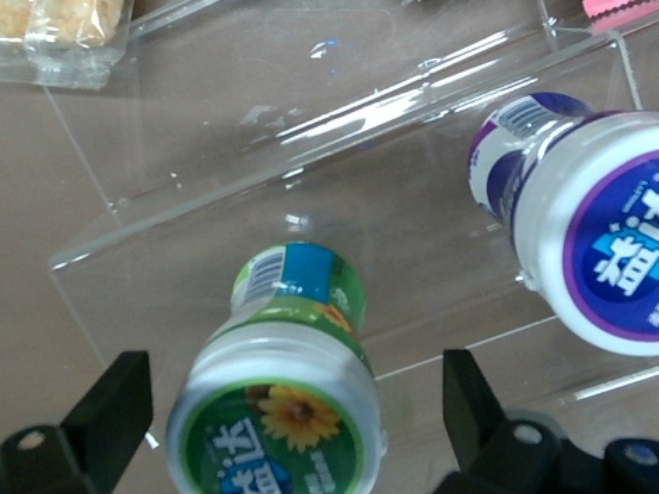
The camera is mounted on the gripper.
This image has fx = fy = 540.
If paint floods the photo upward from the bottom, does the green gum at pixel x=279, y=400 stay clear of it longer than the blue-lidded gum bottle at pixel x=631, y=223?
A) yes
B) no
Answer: B)
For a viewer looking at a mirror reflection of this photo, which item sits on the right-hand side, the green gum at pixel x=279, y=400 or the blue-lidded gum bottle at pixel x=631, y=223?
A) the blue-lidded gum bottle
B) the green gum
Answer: B)
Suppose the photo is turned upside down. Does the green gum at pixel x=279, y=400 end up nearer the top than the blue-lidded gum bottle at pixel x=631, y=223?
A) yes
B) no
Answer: A)
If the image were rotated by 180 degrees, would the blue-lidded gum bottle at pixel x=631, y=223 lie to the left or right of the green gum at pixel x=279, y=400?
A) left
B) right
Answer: A)
